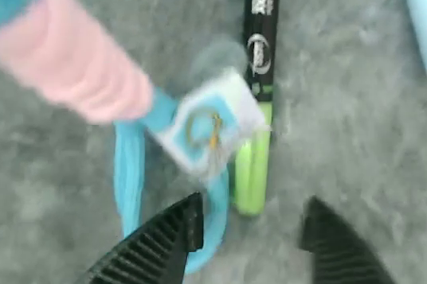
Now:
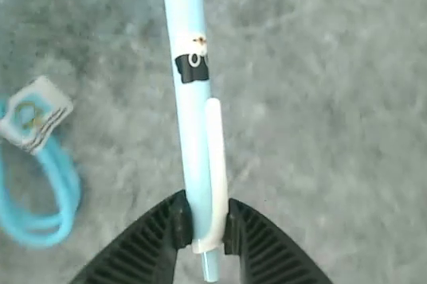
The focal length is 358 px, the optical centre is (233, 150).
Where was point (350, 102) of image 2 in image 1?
out of view
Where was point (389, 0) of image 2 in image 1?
out of view
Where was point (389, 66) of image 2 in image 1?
out of view
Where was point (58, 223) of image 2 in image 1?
hidden
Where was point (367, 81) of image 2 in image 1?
out of view
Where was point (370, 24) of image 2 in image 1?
out of view
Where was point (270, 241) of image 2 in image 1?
on the gripper
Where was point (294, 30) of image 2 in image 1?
out of view
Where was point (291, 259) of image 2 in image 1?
on the gripper
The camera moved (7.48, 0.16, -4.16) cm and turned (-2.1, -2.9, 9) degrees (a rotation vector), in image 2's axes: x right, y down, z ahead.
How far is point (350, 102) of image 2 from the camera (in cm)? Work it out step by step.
Same point in image 1: out of view, so can't triangulate
Depth by eye ≈ 17.0 cm
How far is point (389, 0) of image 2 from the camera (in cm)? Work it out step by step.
Same point in image 1: out of view, so can't triangulate
Depth by eye ≈ 15.5 cm
